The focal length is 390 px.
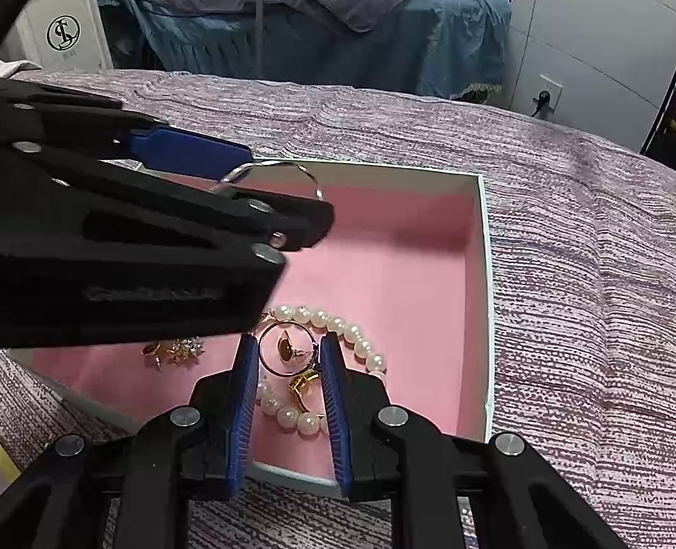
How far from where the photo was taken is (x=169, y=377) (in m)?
0.173

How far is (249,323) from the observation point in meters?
0.077

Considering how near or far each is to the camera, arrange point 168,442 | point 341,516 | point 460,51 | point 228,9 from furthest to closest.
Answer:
1. point 228,9
2. point 460,51
3. point 341,516
4. point 168,442

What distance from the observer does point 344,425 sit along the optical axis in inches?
3.22

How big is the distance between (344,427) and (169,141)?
0.392ft

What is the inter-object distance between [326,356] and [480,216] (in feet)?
0.327

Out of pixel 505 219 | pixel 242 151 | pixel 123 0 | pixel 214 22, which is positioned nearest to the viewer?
pixel 242 151

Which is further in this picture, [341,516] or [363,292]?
[363,292]

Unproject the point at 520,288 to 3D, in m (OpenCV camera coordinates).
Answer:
(0.099, 0.009, 0.191)

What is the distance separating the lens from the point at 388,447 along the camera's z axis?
76mm

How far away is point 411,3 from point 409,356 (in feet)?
2.293

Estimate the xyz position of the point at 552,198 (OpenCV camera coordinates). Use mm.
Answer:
(149, -48, 231)

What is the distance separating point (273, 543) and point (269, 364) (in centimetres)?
8.4

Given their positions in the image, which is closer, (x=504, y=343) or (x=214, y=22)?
(x=504, y=343)

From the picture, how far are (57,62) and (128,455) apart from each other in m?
1.518

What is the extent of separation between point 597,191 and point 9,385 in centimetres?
41.8

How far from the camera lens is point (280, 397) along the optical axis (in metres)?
0.164

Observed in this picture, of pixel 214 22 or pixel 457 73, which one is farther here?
pixel 214 22

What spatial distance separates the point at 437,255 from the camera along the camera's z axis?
8.27 inches

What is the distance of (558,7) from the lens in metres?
0.792

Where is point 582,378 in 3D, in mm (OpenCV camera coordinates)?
(120, 52, 154)

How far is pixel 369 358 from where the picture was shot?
17.0cm

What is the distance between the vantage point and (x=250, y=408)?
3.68 inches
